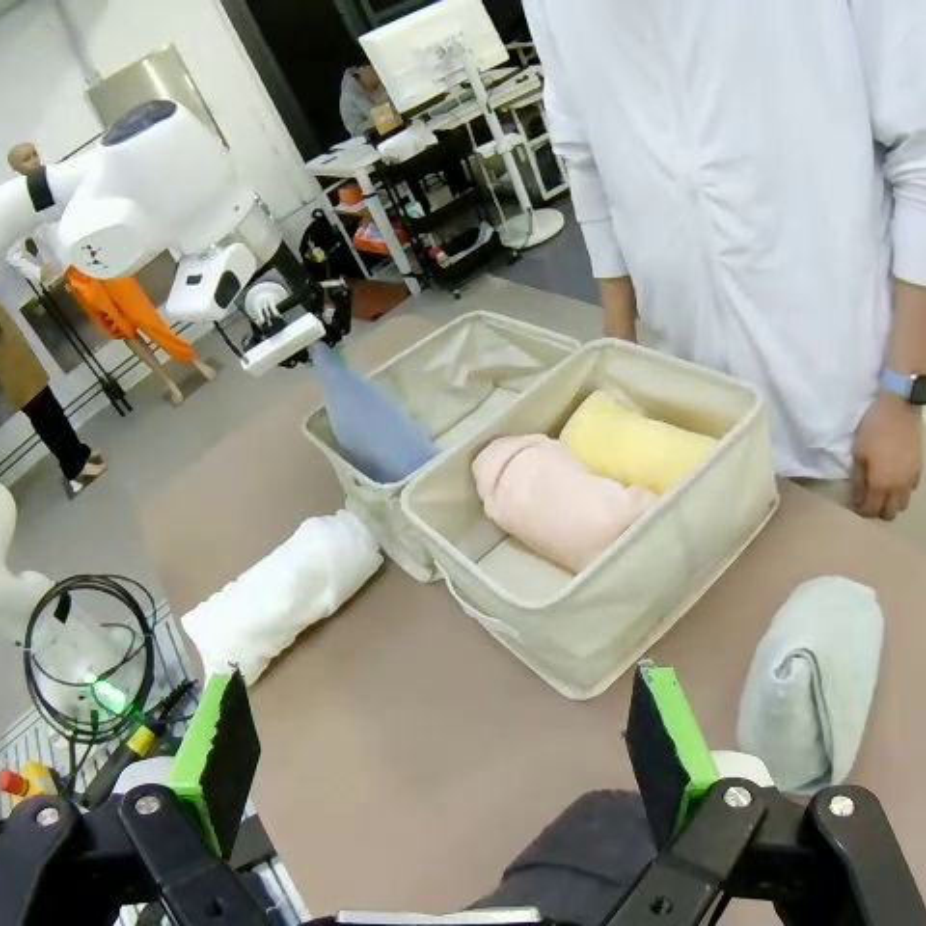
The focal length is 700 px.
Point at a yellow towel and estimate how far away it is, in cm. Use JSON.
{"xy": [629, 448], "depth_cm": 63.8}
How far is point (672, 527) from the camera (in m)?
0.52
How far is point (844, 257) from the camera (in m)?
0.55
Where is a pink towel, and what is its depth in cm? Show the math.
Location: (539, 492)
Edges: (528, 546), (575, 459)
Apparent size = √((575 - 528)² + (546 - 459)²) = 99 px
Physical size ≈ 9.3 cm
Depth = focal length × physical size / apparent size = 700 × 9.3 / 99 = 65.8 cm
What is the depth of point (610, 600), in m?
0.51
